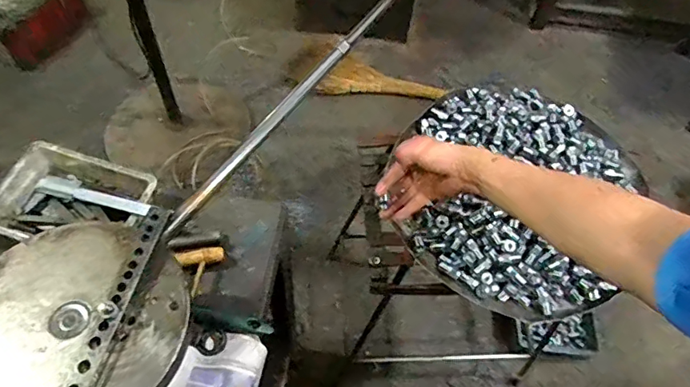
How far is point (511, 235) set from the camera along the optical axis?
25.13 inches

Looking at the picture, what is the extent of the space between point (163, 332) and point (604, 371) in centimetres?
119.8

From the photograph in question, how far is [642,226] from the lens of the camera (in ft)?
1.266

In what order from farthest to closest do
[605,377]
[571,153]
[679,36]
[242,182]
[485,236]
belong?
[679,36] → [242,182] → [605,377] → [571,153] → [485,236]

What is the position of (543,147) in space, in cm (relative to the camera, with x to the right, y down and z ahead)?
(30.3, -7.0, 74.0)

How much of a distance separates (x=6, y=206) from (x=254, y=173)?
93.2 centimetres

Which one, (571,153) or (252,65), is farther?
(252,65)

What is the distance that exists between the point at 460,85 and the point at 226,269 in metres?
1.538

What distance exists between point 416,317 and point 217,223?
2.660ft

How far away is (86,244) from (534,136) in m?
0.623

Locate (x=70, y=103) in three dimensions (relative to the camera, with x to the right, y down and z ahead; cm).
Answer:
(-103.0, -33.8, 182.9)

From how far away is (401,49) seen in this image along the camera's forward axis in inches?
73.38

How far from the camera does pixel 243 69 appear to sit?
1863 millimetres

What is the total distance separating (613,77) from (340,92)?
1.081 metres

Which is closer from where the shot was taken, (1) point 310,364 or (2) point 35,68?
(1) point 310,364

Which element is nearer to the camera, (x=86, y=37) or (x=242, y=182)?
(x=242, y=182)

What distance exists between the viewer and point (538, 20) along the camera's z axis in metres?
2.171

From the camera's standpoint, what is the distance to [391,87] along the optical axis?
1763 millimetres

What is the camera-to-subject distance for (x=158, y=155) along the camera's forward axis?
1.560m

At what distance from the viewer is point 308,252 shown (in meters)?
1.436

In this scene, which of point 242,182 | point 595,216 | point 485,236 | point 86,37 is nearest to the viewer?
point 595,216

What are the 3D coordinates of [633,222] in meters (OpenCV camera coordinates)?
(0.232, 0.023, 0.391)

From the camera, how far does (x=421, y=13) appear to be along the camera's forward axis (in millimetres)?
2185
